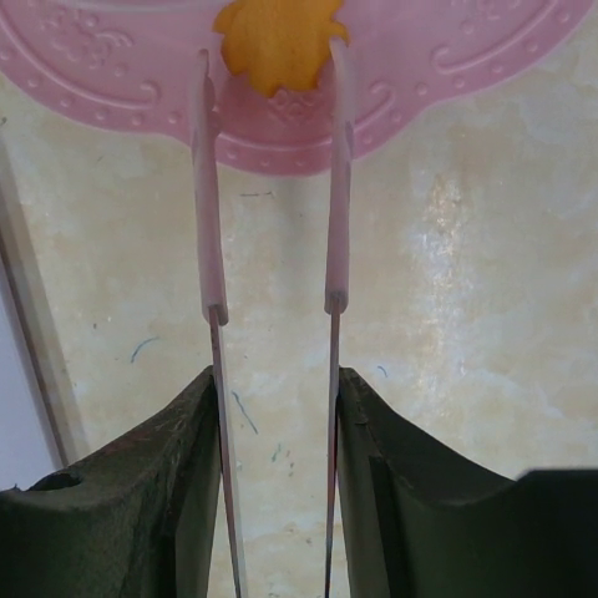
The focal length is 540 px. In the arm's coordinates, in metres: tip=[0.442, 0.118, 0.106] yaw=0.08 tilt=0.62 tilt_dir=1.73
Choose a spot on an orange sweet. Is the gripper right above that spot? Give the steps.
Orange sweet: pixel (275, 31)
Where the gripper would land: (297, 300)
Gap right in the picture ≈ -0.007 m
Gap up in the picture ≈ 0.101 m
Picture right, in the arm's axes = (cos(yaw), sin(yaw)) = (cos(0.08), sin(0.08)) = (0.997, 0.080)
Picture up, in the arm's axes = (-sin(yaw), cos(yaw)) = (-0.080, 0.997)
Move = gap right × picture right + gap up × picture up = -0.007 × (0.997, 0.080) + 0.101 × (-0.080, 0.997) = (-0.015, 0.100) m
New position = tip + move = (0.442, 0.118) + (-0.015, 0.100) = (0.427, 0.218) m
Length of the move = √((-0.015)² + 0.100²) = 0.101 m
Lined up (within 0.02 m)? 0.101 ≥ 0.02, so no
